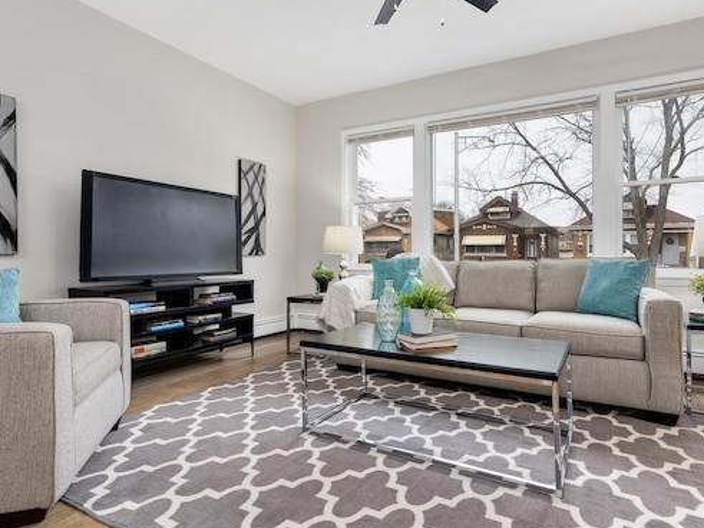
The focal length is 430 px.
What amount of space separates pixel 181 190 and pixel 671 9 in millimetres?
3835

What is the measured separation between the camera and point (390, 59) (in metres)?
3.74

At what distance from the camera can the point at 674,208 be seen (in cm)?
306

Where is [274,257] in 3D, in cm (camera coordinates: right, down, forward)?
(-82, -7, 473)

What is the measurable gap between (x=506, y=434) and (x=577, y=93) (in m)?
2.79

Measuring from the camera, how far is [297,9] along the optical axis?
3.03 meters

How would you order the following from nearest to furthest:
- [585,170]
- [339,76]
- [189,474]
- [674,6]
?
[189,474], [674,6], [585,170], [339,76]

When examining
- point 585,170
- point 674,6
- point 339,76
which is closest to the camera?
point 674,6

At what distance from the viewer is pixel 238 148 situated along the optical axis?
14.1ft

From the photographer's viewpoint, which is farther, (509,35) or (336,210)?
(336,210)

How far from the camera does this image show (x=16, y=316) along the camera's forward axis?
2080mm

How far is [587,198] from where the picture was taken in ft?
11.1

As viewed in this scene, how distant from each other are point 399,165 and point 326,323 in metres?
1.93

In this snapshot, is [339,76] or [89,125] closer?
[89,125]

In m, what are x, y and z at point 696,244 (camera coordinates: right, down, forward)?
(2.13, -0.12, 2.45)

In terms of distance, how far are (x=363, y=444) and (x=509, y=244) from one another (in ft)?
8.04

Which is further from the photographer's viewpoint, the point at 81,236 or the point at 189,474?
the point at 81,236

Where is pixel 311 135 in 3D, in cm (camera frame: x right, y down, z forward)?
(-43, -146, 487)

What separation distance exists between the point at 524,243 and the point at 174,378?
304 centimetres

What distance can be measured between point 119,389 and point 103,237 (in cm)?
124

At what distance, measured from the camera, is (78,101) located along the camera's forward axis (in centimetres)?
312

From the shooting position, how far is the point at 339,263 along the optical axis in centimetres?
473

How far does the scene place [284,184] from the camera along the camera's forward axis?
486 cm
